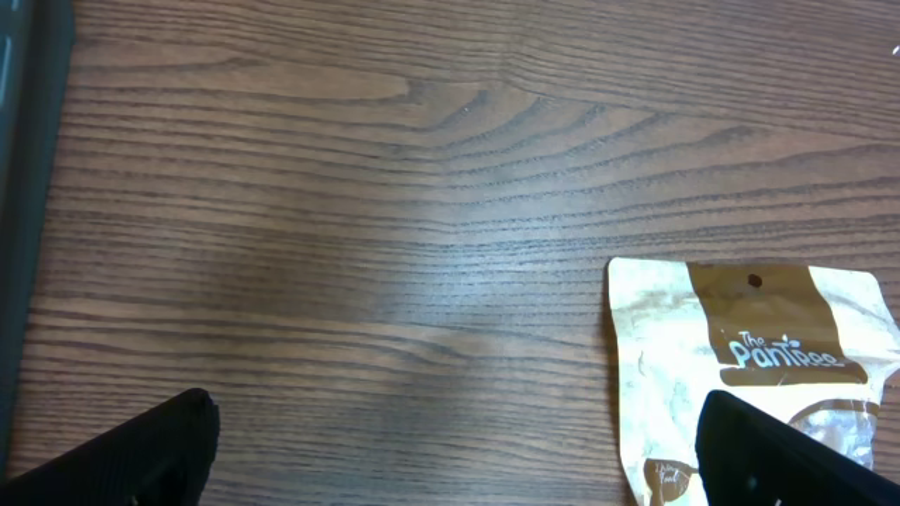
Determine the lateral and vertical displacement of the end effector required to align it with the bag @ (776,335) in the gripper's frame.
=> Right 0.163 metres; down 0.064 metres
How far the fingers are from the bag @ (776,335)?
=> About 0.210 metres
